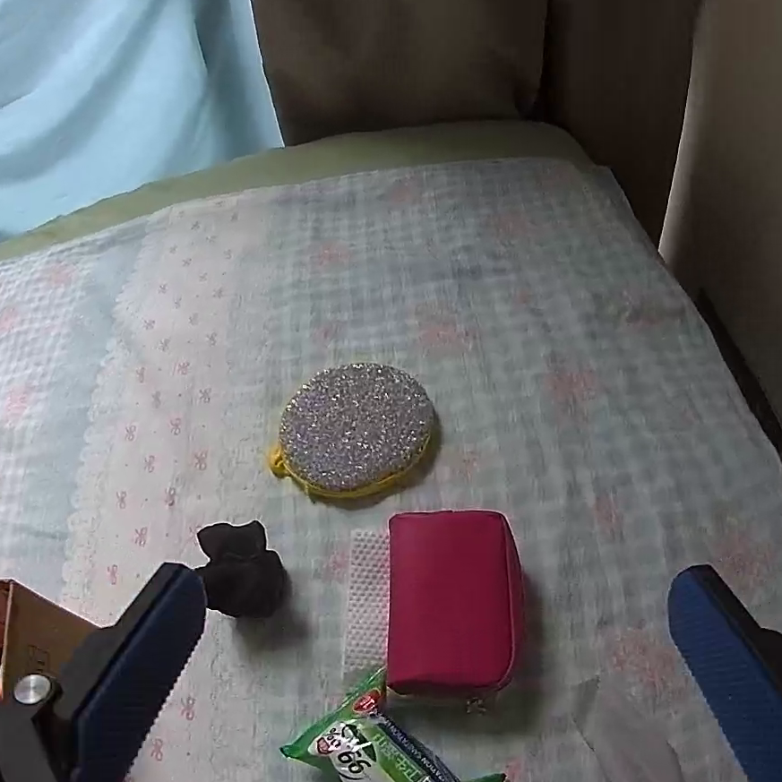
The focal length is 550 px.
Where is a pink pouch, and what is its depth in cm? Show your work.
Position in the image: (455, 600)
Edges: (387, 608), (524, 610)
Size in pixels = sqrt((524 - 387)^2 + (610 - 608)^2) = 137 px
Real size: about 7.1 cm
Depth = focal length * real size / size in pixels = 550 * 7.1 / 137 = 28.5 cm
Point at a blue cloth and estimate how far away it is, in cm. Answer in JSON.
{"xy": [30, 72], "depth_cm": 61.9}
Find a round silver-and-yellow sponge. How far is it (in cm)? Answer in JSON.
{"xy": [356, 439], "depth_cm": 36.5}
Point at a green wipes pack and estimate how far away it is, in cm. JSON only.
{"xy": [397, 779], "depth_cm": 22.0}
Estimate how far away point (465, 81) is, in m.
0.612
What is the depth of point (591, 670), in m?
0.280
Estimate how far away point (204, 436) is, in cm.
40.1
